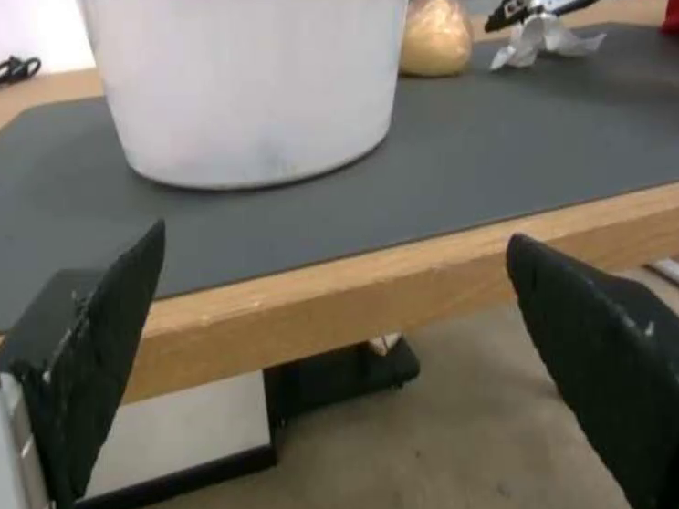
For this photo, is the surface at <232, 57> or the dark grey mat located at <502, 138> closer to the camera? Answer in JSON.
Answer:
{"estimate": "surface at <232, 57>"}
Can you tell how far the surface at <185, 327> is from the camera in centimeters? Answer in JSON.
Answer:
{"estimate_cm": 17.2}
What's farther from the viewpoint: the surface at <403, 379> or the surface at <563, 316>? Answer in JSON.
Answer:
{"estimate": "surface at <403, 379>"}
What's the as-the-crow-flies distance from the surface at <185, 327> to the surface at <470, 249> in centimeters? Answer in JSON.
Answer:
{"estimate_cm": 12.7}
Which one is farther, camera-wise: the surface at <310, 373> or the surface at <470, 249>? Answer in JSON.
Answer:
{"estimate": "surface at <310, 373>"}
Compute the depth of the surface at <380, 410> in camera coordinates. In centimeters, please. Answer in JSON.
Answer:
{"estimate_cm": 119.2}
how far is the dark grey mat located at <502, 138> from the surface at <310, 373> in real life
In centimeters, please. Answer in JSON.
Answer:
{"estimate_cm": 100.0}
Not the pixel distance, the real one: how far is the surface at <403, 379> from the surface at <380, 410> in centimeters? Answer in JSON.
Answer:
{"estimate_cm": 10.6}
